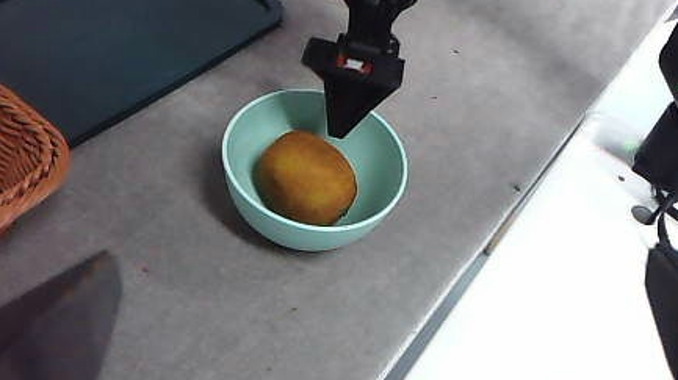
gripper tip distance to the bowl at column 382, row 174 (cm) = 36.3
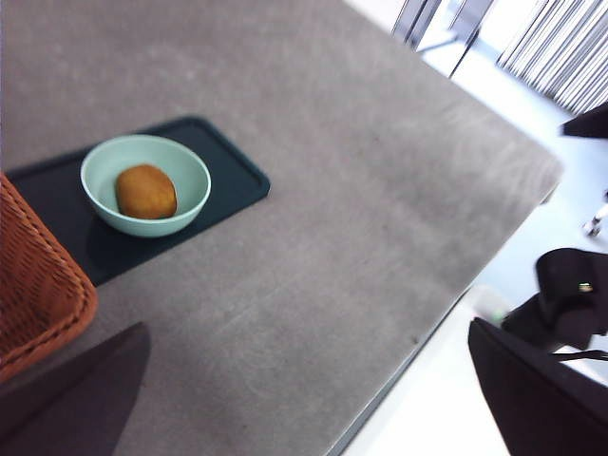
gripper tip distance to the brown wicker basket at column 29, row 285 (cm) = 34.0
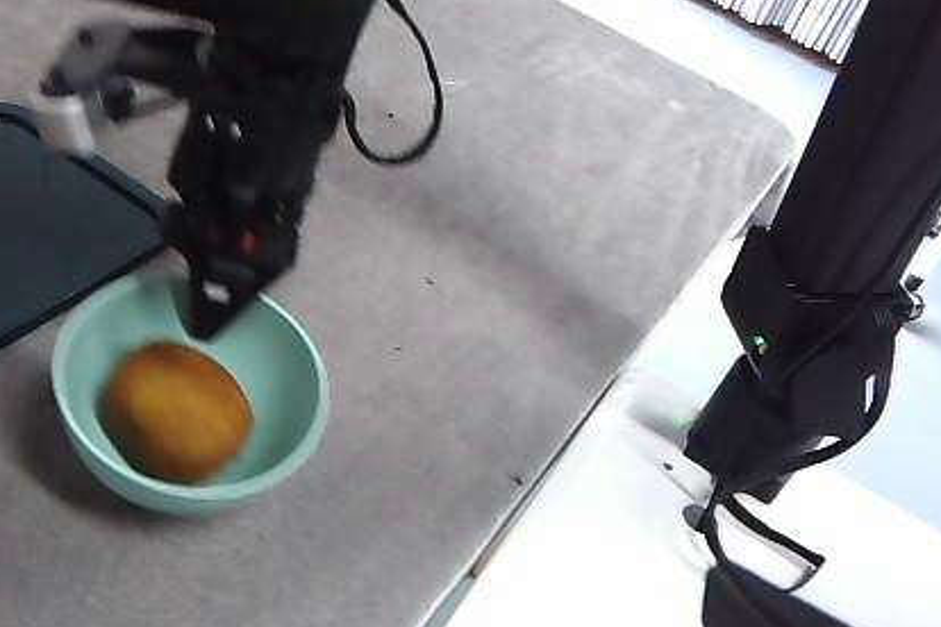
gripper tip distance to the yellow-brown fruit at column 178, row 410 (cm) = 35.2
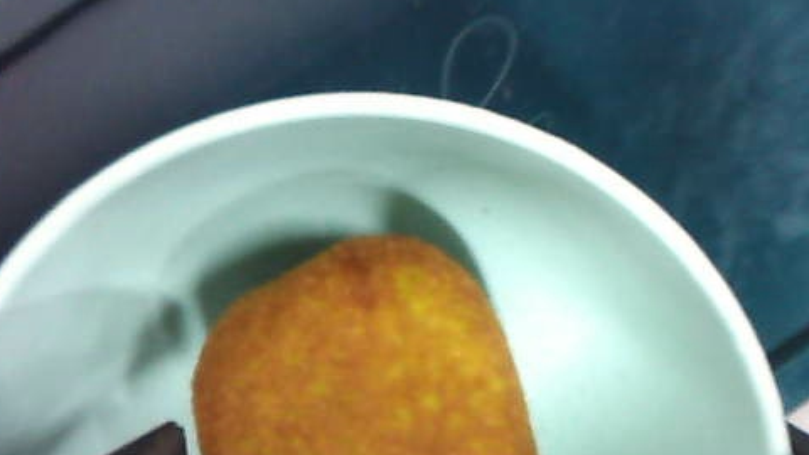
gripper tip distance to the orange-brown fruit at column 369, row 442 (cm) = 1.7
